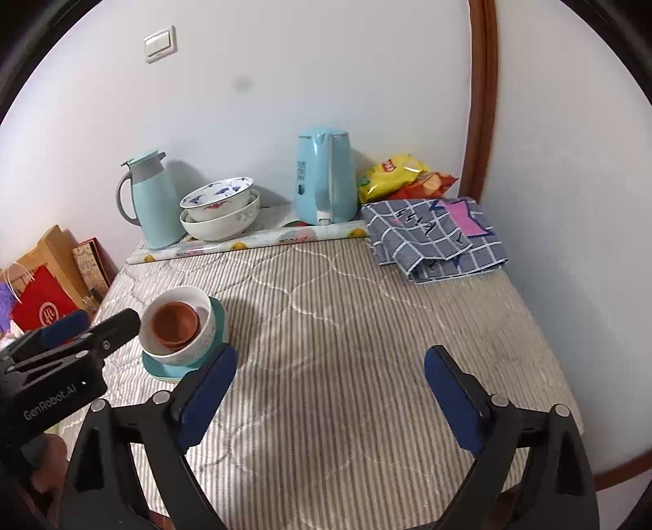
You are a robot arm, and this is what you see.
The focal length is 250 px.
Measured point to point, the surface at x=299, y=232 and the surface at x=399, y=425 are 38.7 cm apart.
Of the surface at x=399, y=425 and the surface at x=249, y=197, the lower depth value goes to the surface at x=399, y=425.
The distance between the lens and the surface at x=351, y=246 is 49.8 cm.
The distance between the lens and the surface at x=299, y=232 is 49.5 cm.
